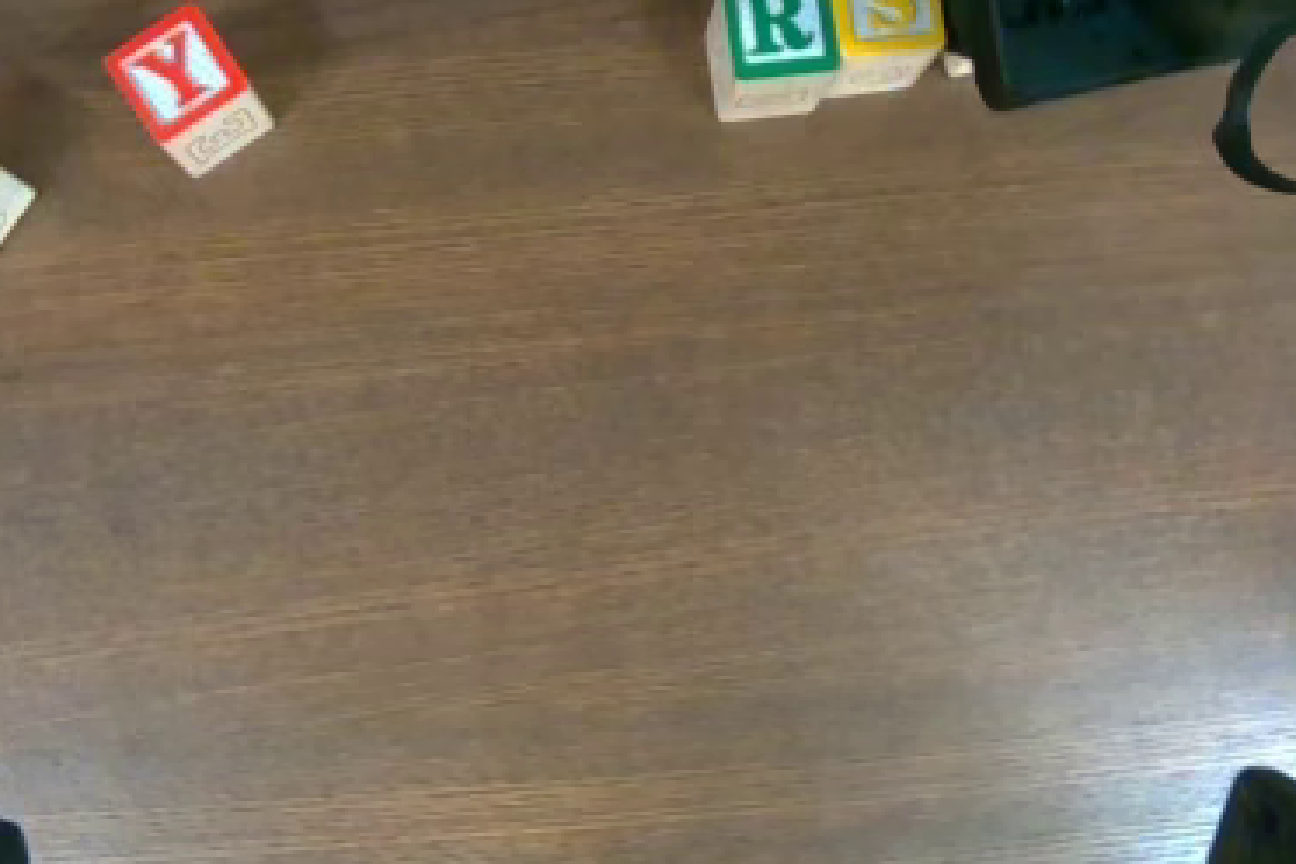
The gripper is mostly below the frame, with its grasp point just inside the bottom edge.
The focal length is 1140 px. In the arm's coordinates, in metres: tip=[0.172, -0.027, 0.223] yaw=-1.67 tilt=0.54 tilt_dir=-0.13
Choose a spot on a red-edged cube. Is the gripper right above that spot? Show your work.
Red-edged cube: pixel (175, 71)
Going straight down, the gripper lands at: (567, 642)
Error right in the image: about -0.108 m
Error up in the image: about 0.156 m
Image right, in the arm's axes = (cos(yaw), sin(yaw)) = (cos(-1.67), sin(-1.67)) = (-0.099, -0.995)
Image up, in the arm's axes = (-sin(yaw), cos(yaw)) = (0.995, -0.099)
Move = error right * image right + error up * image up = -0.108 * (-0.099, -0.995) + 0.156 * (0.995, -0.099) = (0.166, 0.092) m
Goal = tip + move = (0.172, -0.027) + (0.166, 0.092) = (0.338, 0.065) m
Length of the move = sqrt(0.166^2 + 0.092^2) = 0.190 m
Lined up (within 0.02 m)? 0.190 >= 0.02, so no
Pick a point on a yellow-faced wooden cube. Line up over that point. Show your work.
Yellow-faced wooden cube: pixel (886, 8)
Going straight down, the gripper lands at: (567, 642)
Error right in the image: about 0.088 m
Error up in the image: about 0.177 m
Image right, in the arm's axes = (cos(yaw), sin(yaw)) = (cos(-1.67), sin(-1.67)) = (-0.099, -0.995)
Image up, in the arm's axes = (-sin(yaw), cos(yaw)) = (0.995, -0.099)
Move = error right * image right + error up * image up = 0.088 * (-0.099, -0.995) + 0.177 * (0.995, -0.099) = (0.167, -0.105) m
Goal = tip + move = (0.172, -0.027) + (0.167, -0.105) = (0.339, -0.132) m
Length of the move = sqrt(0.167^2 + (-0.105)^2) = 0.197 m
Already lined up (within 0.02 m)? 0.197 >= 0.02, so no
